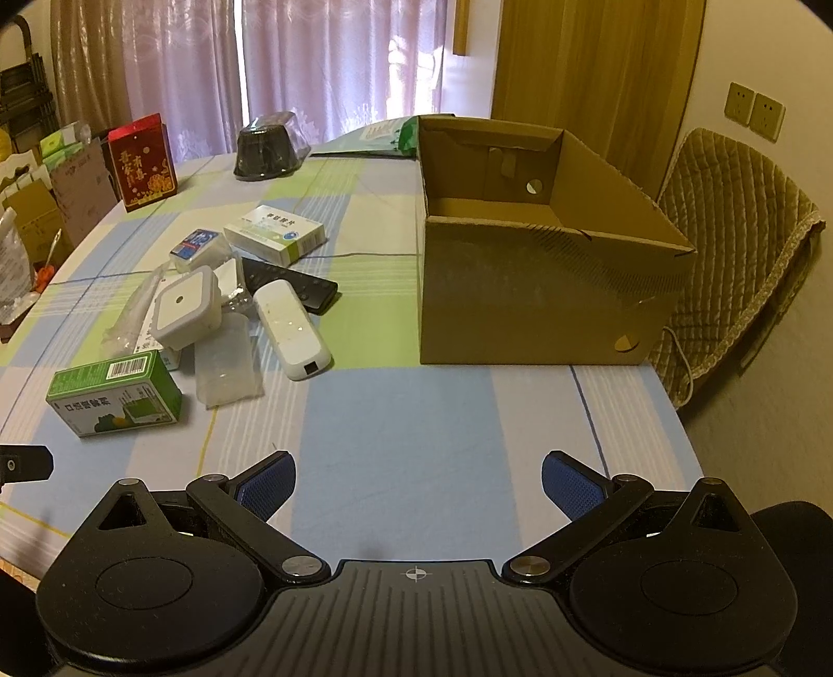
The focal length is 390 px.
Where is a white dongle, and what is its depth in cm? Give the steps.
Position in the image: (292, 328)
Opposite edges: (269, 339), (310, 320)
Span in the image = √((310 − 269)² + (339 − 320)²) = 45 px
Actual span ≈ 3.9 cm
Depth = focal length × actual span ÷ span in the image = 390 × 3.9 ÷ 45 = 33.8 cm
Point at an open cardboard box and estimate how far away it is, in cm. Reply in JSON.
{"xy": [542, 292], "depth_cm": 26.3}
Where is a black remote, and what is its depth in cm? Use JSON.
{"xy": [297, 284], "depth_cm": 36.7}
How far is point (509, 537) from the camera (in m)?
0.222
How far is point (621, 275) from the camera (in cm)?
24.8
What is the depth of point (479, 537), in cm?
22.3
